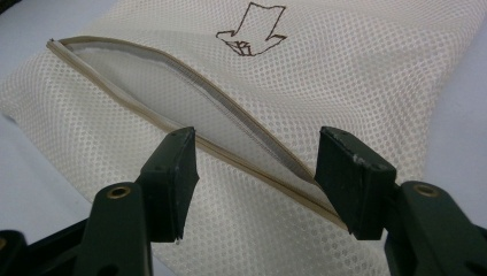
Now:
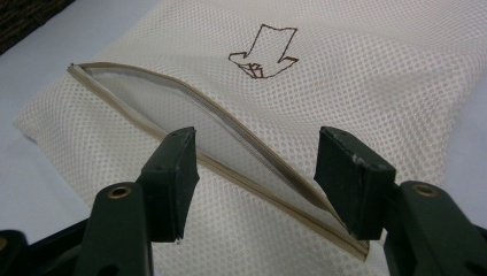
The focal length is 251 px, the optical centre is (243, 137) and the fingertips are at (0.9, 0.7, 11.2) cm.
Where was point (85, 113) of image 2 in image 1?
[66, 89]
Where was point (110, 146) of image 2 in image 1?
[94, 123]
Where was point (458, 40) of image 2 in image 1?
[444, 19]
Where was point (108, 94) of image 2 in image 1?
[91, 71]
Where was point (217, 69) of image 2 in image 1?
[204, 45]
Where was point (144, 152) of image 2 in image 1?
[129, 130]
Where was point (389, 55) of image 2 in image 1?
[377, 33]
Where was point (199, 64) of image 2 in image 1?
[185, 40]
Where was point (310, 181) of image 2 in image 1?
[303, 160]
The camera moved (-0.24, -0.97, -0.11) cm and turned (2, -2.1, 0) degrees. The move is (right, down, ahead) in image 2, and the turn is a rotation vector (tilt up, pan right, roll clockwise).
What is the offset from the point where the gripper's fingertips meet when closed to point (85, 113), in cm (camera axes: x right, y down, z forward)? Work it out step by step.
Match in image 1: (66, 89)
Lens distortion: small
Without the rotation = (66, 89) rotated by (-2, 2.1, 0) degrees = (80, 99)
Disparity in y = 99 - 113 = -14 px
Pixels from centre = 99 - 137 = -38 px
Depth = (focal length · move down - pixels from centre · move ahead) / disparity = (251 · (-0.97) - (-38) · (-0.11)) / (-14) = (-243.47 - 4.18) / (-14) = -247.65 / (-14) = 17.7 cm
Right of the camera = (x - centre x) · depth / focal length = (85 - 243) · 17.7 / 251 = -11.1 cm
Down from the camera = (y - centre y) · depth / focal length = (113 - 137) · 17.7 / 251 = -1.7 cm
From the fingertips = (right, down, depth) - fingertips = (-11.1, -1.7, 17.7) - (0.9, 0.7, 11.2) = (-12.0, -2.4, 6.5) cm
Between the fingers? no
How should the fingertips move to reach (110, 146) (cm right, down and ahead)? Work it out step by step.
Match in image 1: (94, 123)
Lens distortion: small
Without the rotation = (94, 123) rotated by (-2, 2.1, 0) degrees = (106, 132)
Disparity in y = 132 - 146 = -14 px
Pixels from centre = 132 - 137 = -5 px
Depth = (focal length · move down - pixels from centre · move ahead) / disparity = (251 · (-0.97) - (-5) · (-0.11)) / (-14) = (-243.47 - 0.55) / (-14) = -244.02 / (-14) = 17.4 cm
Right of the camera = (x - centre x) · depth / focal length = (110 - 243) · 17.4 / 251 = -9.2 cm
Down from the camera = (y - centre y) · depth / focal length = (146 - 137) · 17.4 / 251 = 0.6 cm
From the fingertips = (right, down, depth) - fingertips = (-9.2, 0.6, 17.4) - (0.9, 0.7, 11.2) = (-10.1, -0.1, 6.2) cm
Between the fingers? no
